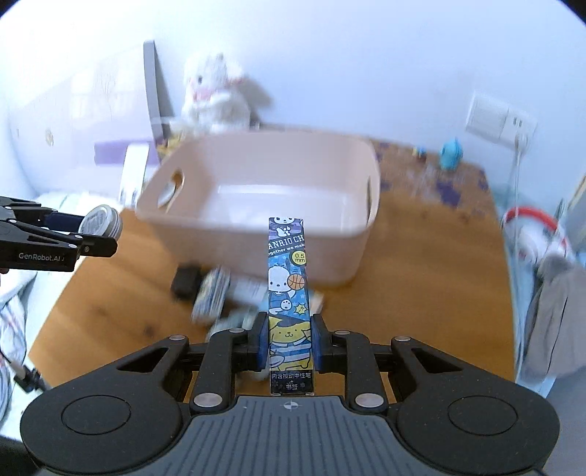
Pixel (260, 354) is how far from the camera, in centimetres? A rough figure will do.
9
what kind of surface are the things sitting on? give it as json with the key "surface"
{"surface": "brown wooden table"}
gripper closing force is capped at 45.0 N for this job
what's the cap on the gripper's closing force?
the closing force is capped at 45.0 N.
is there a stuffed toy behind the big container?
yes, there is
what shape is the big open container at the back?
rectangular, like a box
